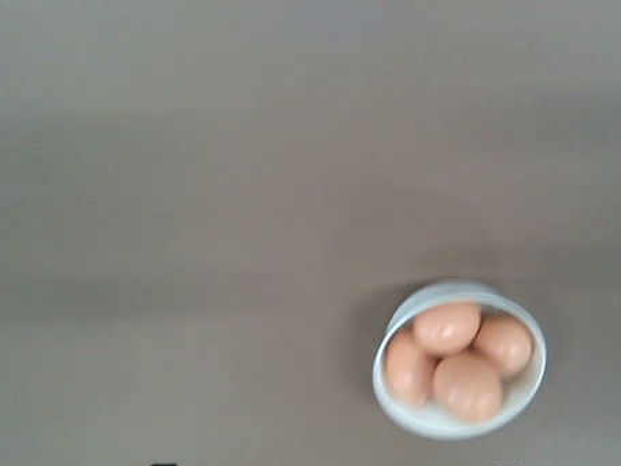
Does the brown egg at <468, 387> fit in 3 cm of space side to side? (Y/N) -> N.
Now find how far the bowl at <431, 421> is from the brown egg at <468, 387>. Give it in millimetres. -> 63 mm.
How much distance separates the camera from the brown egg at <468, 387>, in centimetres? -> 34.2 cm.
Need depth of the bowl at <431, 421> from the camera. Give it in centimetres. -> 39.1 cm.
